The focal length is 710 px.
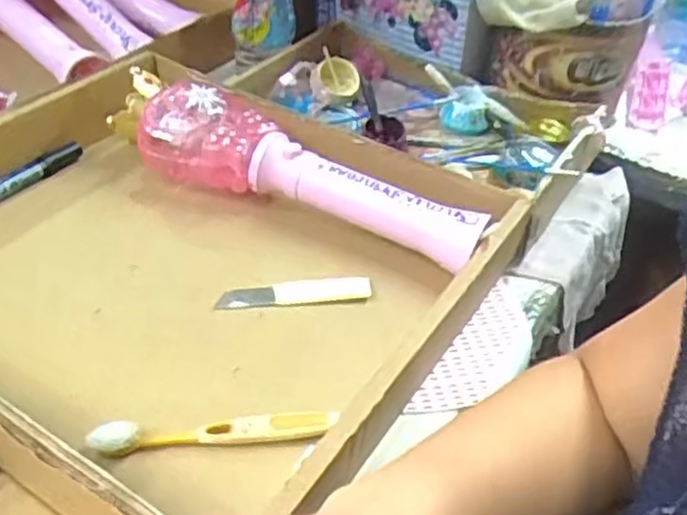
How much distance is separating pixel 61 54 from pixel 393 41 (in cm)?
31.7

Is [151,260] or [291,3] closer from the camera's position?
[151,260]

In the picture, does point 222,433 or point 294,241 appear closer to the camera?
point 222,433

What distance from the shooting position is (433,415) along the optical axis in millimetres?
432

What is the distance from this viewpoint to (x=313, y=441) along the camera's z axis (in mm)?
397

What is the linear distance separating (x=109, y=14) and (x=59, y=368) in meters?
0.381

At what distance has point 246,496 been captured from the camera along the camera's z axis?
0.374 meters

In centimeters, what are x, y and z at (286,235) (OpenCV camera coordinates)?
(-4.4, -1.7, 54.5)

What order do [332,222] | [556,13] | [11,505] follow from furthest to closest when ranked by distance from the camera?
[556,13], [332,222], [11,505]

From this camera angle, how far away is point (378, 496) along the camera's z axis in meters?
0.265

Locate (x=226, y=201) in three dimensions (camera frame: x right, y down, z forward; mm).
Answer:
(-93, -44, 565)

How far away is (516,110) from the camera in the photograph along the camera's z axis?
0.678m

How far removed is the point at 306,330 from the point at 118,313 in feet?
0.407

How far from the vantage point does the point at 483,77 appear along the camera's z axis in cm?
72.7

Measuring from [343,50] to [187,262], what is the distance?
1.078ft

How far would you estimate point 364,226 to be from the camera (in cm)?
53.6

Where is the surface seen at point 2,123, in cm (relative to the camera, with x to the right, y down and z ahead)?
(-26.4, -10.4, 54.3)

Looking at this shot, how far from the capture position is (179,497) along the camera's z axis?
14.53 inches

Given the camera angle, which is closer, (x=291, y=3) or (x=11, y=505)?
(x=11, y=505)

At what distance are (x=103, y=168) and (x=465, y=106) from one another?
1.088 feet

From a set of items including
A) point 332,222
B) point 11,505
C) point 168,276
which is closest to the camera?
point 11,505

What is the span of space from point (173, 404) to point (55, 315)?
10.7 centimetres

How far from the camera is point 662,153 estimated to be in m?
0.731
